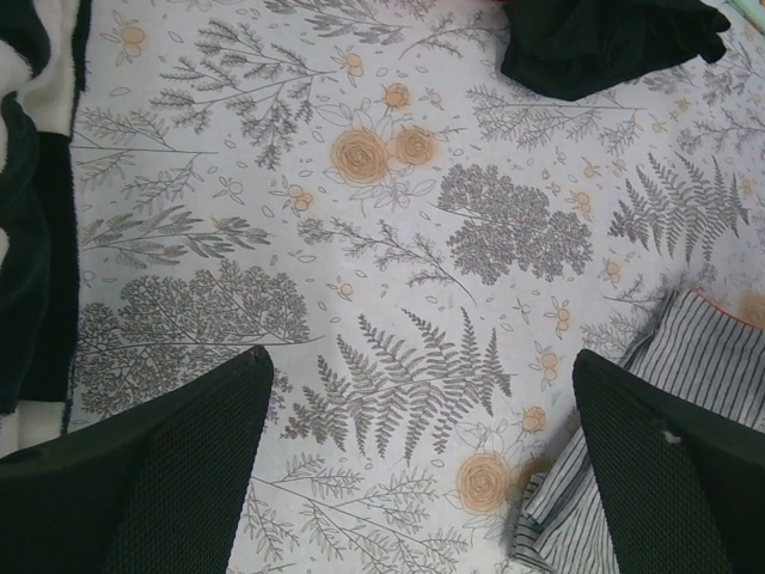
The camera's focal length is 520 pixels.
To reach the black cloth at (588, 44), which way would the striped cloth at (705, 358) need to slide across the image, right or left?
Left.
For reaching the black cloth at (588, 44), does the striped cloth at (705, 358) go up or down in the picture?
Up.
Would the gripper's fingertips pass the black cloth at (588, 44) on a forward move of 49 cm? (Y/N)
Y.
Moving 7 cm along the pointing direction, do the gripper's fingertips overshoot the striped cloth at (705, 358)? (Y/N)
N.
